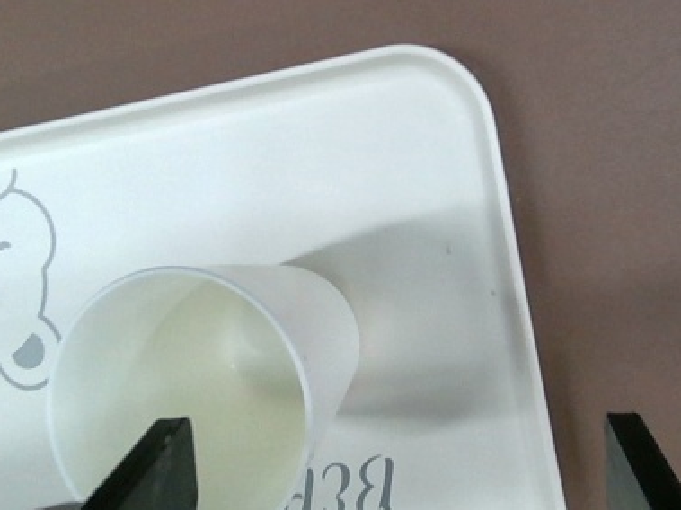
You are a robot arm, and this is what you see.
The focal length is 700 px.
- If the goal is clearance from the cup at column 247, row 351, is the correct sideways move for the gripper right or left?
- right
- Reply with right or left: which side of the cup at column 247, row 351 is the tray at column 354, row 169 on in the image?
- right
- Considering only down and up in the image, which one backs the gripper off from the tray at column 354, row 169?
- down
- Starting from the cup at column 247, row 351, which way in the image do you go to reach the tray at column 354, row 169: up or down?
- up
